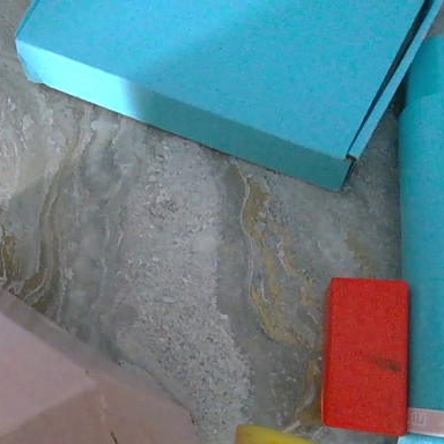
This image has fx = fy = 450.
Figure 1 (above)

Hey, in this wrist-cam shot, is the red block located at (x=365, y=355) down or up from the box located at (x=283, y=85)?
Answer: down
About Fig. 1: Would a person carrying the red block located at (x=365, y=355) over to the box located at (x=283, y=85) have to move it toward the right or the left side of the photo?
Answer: left
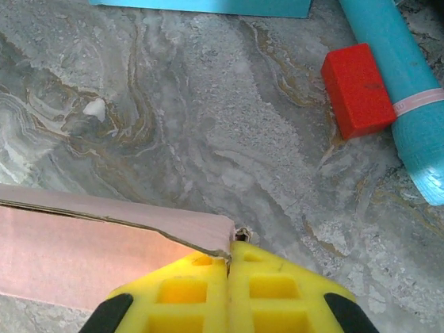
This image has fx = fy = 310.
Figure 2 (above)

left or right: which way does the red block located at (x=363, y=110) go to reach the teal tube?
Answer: right
